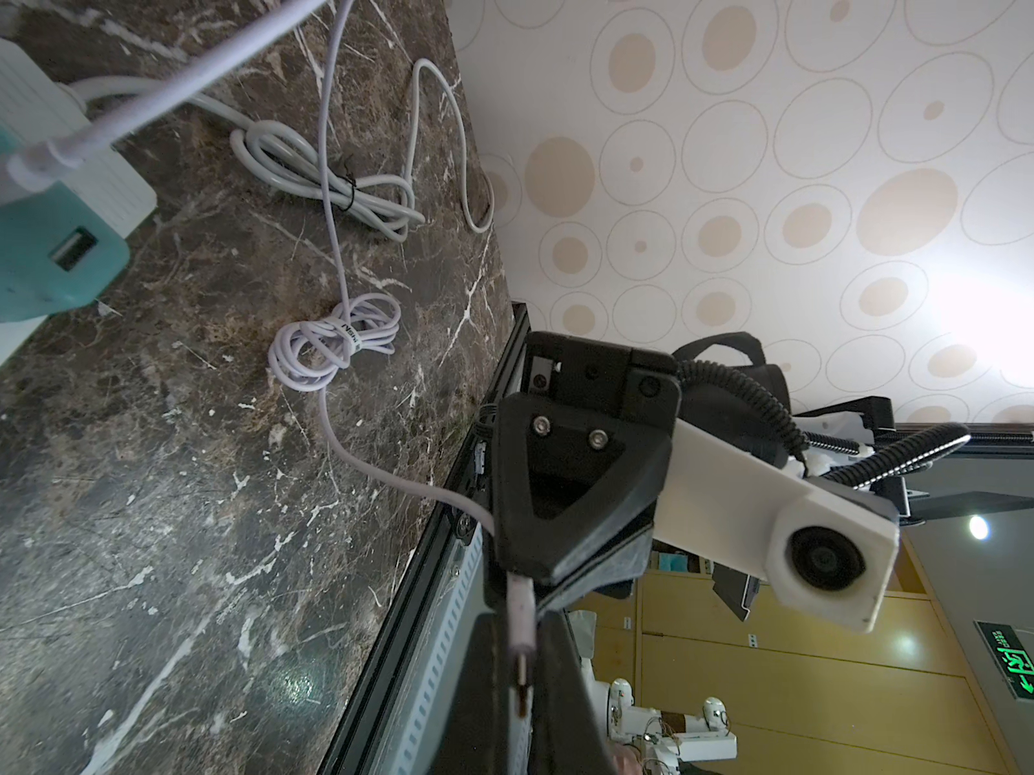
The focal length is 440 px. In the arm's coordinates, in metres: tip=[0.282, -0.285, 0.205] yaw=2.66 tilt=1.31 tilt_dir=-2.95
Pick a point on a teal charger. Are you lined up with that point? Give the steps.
Teal charger: pixel (24, 259)
Going straight down, the gripper lands at: (10, 569)
Gap right in the image ≈ -0.040 m (measured in the arm's xy plane; from this camera angle, the point appears right of the landing spot)
Gap up in the image ≈ 0.082 m
Image right, in the arm's axes = (cos(yaw), sin(yaw)) = (cos(2.66), sin(2.66)) = (-0.886, 0.463)
Image up, in the arm's axes = (-sin(yaw), cos(yaw)) = (-0.463, -0.886)
Move = gap right * image right + gap up * image up = -0.040 * (-0.886, 0.463) + 0.082 * (-0.463, -0.886) = (-0.003, -0.091) m
New position = tip + move = (0.282, -0.285) + (-0.003, -0.091) = (0.279, -0.376) m
Distance to move = sqrt((-0.003)^2 + (-0.091)^2) = 0.091 m
Lined up (within 0.02 m)? 0.091 >= 0.02, so no
